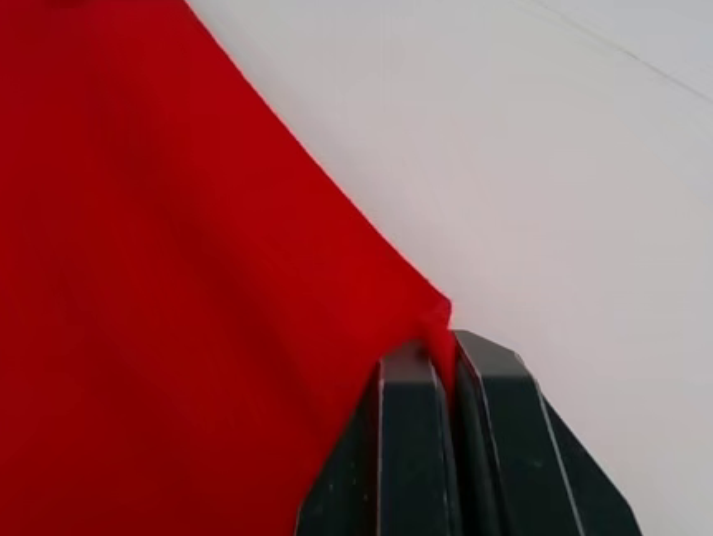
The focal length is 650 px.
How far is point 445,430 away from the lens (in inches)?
2.63

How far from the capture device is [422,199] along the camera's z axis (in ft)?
0.55

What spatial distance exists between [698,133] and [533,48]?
0.210 feet

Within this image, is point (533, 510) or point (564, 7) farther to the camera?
point (564, 7)

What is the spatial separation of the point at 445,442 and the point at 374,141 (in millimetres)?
132

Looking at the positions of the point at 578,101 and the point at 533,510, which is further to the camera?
the point at 578,101

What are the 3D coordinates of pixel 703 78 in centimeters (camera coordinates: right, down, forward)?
(11.9, -6.5, 21.5)

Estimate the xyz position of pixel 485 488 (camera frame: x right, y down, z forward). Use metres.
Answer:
(0.012, 0.021, 0.061)

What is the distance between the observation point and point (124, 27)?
0.627ft

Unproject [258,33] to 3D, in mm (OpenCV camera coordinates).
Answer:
(-33, -80, 228)

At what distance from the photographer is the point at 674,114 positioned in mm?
201

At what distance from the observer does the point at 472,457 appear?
6.5cm

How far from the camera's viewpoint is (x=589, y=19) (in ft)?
0.79

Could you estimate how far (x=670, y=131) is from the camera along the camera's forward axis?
7.68 inches

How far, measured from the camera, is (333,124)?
19.2 centimetres

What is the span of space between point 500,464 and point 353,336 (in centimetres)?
4.4

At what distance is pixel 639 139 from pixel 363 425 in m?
0.16

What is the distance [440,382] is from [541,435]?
1.4cm

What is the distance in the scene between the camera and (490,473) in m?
0.06
